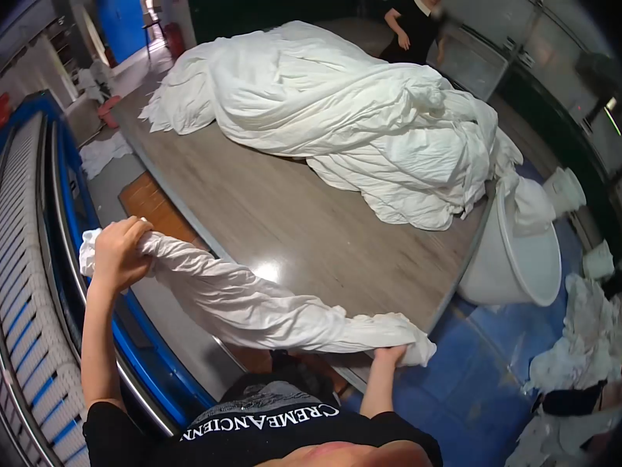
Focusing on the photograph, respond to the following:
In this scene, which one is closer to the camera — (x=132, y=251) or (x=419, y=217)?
(x=132, y=251)

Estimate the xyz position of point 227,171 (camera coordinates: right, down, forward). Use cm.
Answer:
(-36.9, -27.9, 99.6)

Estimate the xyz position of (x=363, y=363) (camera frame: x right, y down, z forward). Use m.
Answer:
(0.195, 0.469, 0.762)

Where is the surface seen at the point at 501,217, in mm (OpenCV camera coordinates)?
(979, -88, 941)

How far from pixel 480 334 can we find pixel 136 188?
294.2 centimetres

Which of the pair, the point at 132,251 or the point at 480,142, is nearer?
the point at 132,251

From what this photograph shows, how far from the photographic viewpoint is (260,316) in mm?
518

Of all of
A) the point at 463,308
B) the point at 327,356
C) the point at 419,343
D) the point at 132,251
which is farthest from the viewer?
the point at 463,308

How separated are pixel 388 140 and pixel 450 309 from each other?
4.016ft

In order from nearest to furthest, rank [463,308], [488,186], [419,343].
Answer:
[419,343] < [488,186] < [463,308]

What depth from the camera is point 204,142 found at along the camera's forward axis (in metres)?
1.072

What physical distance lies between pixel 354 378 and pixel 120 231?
81.9 cm

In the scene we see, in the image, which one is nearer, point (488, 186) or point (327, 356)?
point (327, 356)

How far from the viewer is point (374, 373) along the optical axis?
0.509 m

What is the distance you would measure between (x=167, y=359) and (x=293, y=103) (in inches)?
55.06

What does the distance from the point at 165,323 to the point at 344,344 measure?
1151 millimetres

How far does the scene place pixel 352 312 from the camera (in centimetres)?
80.9

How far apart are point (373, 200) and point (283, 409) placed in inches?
34.82

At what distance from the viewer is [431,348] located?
0.716 m

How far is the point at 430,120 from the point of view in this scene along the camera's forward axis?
771 millimetres

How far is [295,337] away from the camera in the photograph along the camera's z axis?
571 millimetres

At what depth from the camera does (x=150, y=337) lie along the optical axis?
3.289 feet

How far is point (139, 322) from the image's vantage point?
98.5cm
